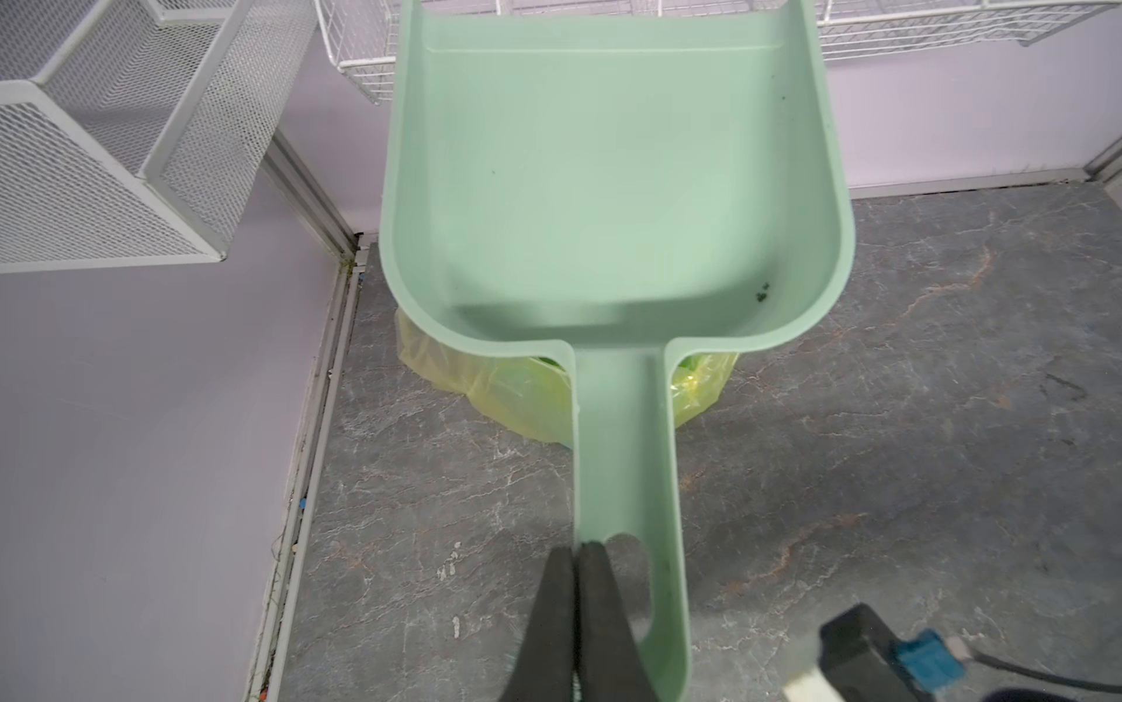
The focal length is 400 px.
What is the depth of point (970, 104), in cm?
51.7
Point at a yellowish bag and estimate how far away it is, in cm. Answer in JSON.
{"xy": [508, 396], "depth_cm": 24.6}
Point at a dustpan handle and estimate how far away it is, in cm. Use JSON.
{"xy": [625, 471], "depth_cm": 10.0}
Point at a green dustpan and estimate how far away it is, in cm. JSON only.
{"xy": [594, 142], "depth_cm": 15.0}
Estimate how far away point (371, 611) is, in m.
0.401
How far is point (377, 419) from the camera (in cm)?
48.7
